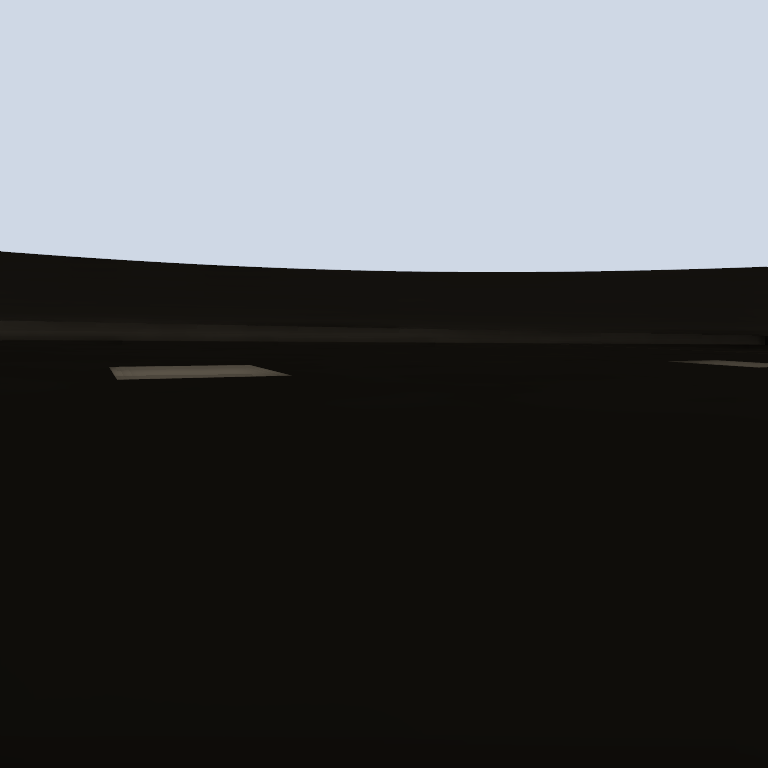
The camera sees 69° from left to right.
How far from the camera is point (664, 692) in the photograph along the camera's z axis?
15.4 cm

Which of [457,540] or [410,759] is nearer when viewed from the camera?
[410,759]

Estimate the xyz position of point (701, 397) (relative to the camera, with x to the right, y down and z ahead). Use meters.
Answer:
(0.498, 0.021, 0.879)

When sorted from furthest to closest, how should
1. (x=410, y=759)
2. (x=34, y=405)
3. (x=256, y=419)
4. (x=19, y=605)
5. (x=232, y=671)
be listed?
1. (x=34, y=405)
2. (x=256, y=419)
3. (x=19, y=605)
4. (x=232, y=671)
5. (x=410, y=759)

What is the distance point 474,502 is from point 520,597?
11.4 centimetres

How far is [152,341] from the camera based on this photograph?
3.148 m

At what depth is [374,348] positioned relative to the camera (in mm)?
2733

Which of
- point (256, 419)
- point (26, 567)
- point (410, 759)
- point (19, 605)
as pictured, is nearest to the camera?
point (410, 759)

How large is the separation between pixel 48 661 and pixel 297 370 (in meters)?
1.110

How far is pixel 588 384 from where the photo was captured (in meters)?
1.061

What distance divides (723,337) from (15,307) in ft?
22.852

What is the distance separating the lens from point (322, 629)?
0.183m

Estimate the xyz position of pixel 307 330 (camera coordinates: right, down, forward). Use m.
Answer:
(-0.512, -0.358, 3.750)

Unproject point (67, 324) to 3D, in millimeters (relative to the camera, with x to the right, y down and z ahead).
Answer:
(-1742, -328, 3085)

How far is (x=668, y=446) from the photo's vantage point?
491mm

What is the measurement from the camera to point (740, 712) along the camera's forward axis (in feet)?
0.480

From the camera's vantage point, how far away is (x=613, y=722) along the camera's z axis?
0.142 meters

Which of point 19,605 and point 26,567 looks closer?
point 19,605

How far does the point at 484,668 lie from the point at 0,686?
0.133 meters

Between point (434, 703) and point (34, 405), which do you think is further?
point (34, 405)

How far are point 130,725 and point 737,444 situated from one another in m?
0.531

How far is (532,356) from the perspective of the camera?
2.198 metres

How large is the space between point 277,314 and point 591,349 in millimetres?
3394
